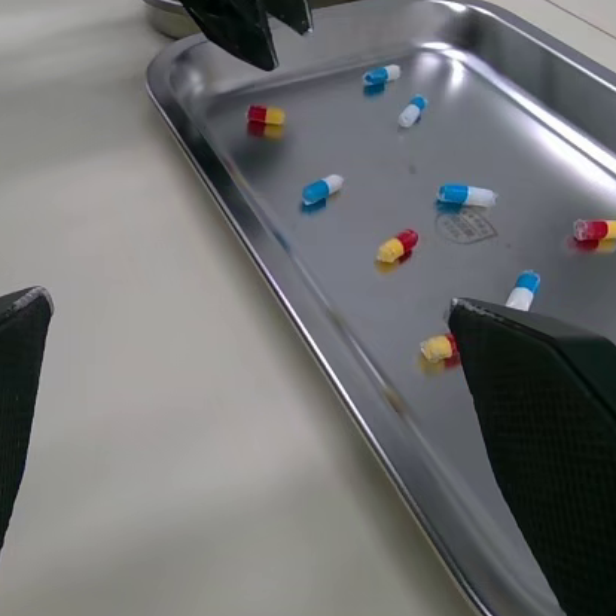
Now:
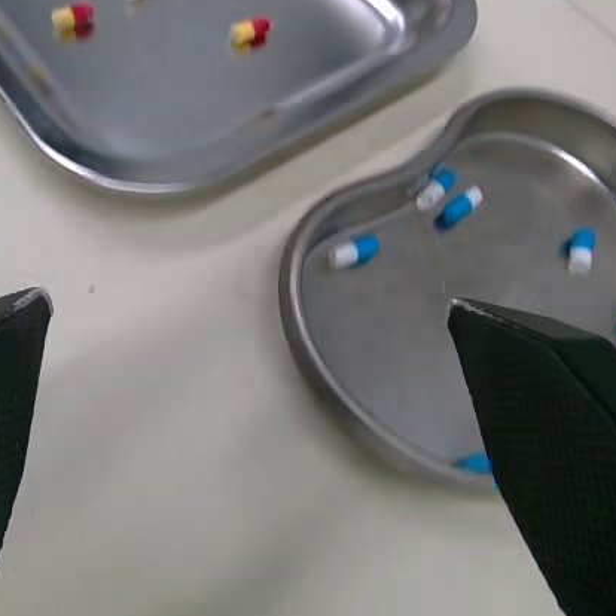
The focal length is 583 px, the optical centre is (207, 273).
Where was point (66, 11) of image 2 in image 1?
[444, 343]
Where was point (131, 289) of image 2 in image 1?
out of view
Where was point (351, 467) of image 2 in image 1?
out of view
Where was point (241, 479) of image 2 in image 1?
out of view
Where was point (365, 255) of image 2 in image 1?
out of view
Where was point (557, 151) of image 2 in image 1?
out of view
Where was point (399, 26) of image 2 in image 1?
out of view
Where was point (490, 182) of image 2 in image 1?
out of view
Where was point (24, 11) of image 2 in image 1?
[382, 329]
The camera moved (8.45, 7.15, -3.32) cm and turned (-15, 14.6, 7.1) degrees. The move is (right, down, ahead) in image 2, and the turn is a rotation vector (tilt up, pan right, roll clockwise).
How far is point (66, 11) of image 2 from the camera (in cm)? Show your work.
Same point in image 1: (444, 343)
Lens distortion: small
With the camera's turn undone = (444, 343) rotated by (15, -14.6, -7.1) degrees = (282, 170)
Shift in x = 282 - 66 = 216 px
Pixels from centre = 282 - 207 = 75 px
Depth = (focal length * move right - pixels from centre * move ahead) / shift = (583 * 8.45 - 75 * (-3.32)) / 216 = (4926.35 - (-249)) / 216 = 5175.35 / 216 = 24.0 cm
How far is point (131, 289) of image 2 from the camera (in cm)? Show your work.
Same point in image 1: out of view, so can't triangulate
Depth by eye: about 19.2 cm
